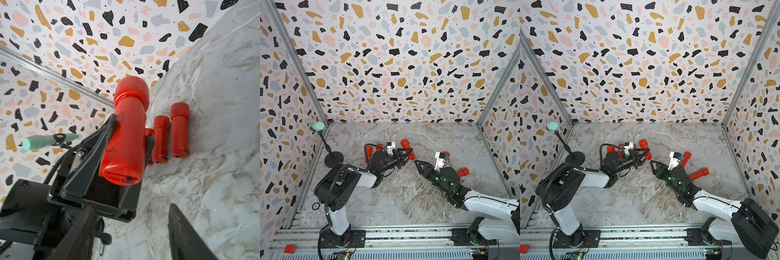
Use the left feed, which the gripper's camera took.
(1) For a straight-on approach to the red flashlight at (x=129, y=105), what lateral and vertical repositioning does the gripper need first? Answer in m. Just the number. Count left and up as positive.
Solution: 0.003, 0.040
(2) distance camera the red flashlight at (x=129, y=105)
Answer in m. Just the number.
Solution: 0.154
